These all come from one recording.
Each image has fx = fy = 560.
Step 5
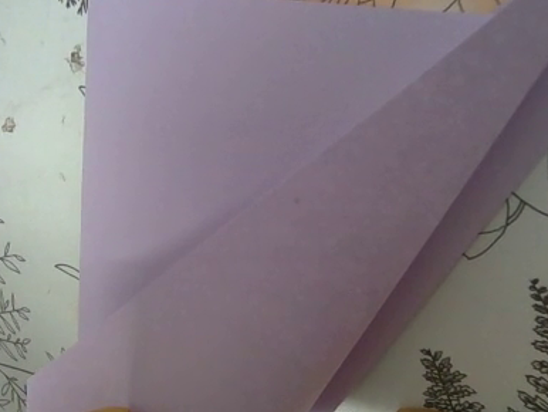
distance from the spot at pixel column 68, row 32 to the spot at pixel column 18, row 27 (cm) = 1.5
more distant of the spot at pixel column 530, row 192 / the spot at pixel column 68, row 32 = spot at pixel column 68, row 32
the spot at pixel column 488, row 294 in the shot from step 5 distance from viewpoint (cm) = 8.1
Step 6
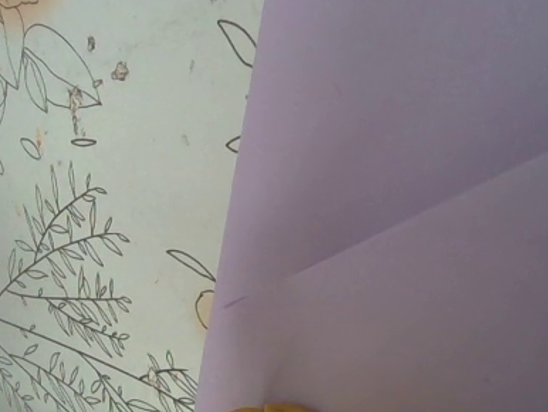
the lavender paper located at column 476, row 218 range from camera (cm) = 6.9
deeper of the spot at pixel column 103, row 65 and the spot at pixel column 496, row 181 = spot at pixel column 103, row 65
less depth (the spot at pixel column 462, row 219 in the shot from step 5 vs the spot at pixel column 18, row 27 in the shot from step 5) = spot at pixel column 462, row 219 in the shot from step 5
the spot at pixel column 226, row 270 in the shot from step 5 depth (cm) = 8.4
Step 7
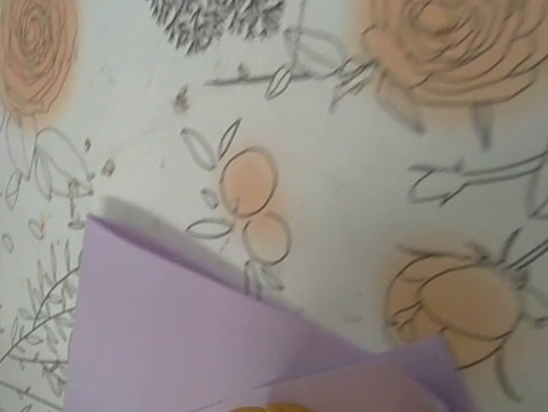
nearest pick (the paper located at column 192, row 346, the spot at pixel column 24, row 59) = paper located at column 192, row 346
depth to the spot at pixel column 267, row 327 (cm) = 9.3
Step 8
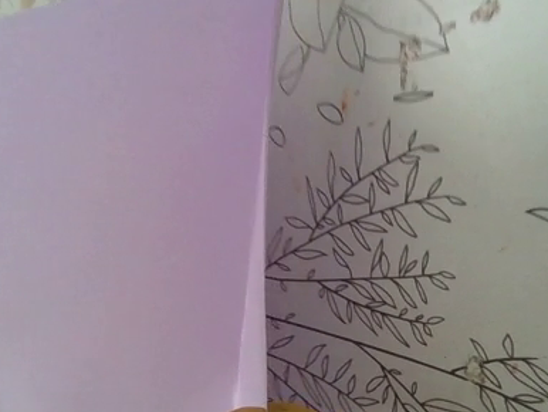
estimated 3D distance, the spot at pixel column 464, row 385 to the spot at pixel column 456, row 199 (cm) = 3.2
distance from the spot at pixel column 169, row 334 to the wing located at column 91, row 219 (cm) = 2.6
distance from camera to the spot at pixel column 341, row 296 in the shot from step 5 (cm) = 7.9
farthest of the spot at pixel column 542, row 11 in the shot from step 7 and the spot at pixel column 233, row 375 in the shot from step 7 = spot at pixel column 233, row 375 in the shot from step 7
